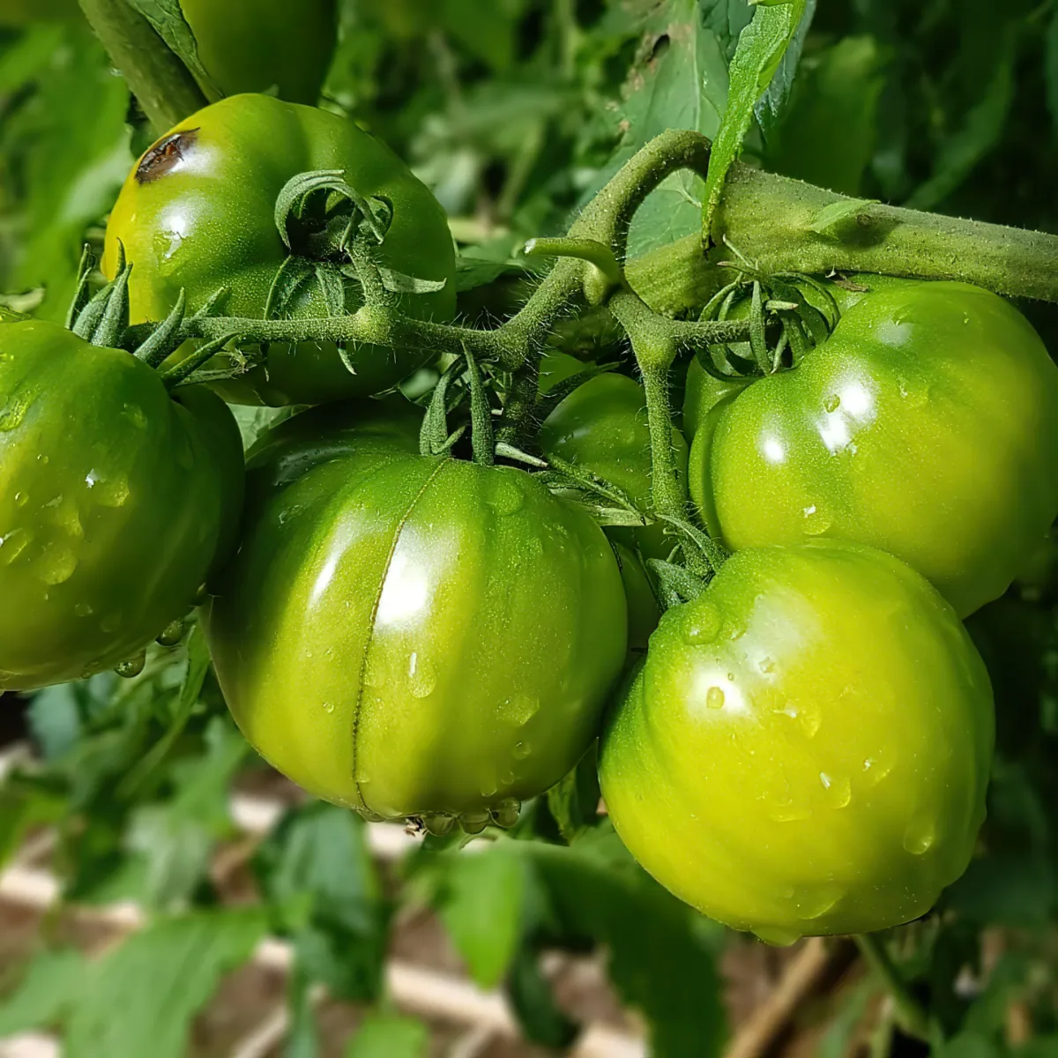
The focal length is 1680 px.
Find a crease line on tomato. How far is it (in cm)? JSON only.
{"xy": [376, 618], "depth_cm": 28.6}
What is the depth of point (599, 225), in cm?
32.3
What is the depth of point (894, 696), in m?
0.273
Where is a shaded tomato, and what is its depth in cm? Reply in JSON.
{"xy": [420, 635], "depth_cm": 28.2}
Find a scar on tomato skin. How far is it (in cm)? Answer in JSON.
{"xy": [165, 155], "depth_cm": 31.6}
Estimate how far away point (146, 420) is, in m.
0.281
